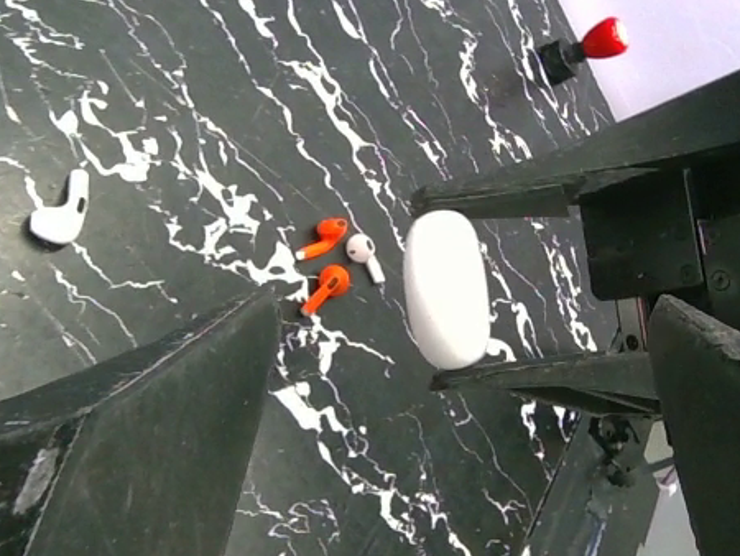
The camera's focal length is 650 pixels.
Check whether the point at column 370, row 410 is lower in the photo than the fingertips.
yes

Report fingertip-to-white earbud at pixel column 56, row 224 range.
approx 17.6 cm

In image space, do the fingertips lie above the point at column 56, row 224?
no

